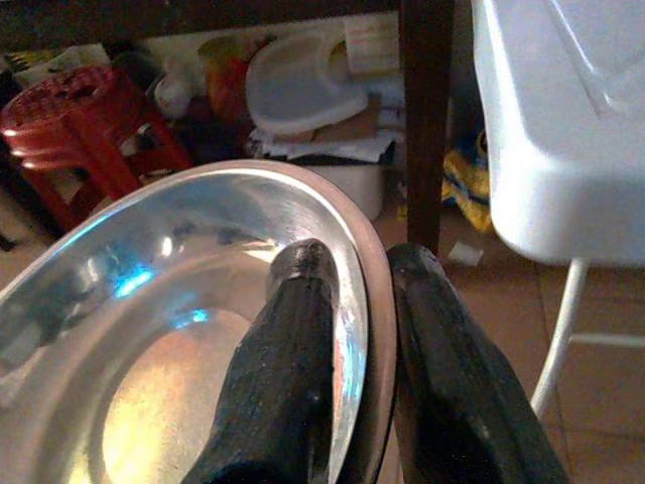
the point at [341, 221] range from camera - 11.4 cm.
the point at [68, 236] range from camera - 17.6 cm.
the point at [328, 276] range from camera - 8.5 cm.
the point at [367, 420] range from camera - 7.1 cm.
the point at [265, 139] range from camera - 92.8 cm.
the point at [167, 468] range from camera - 12.4 cm.
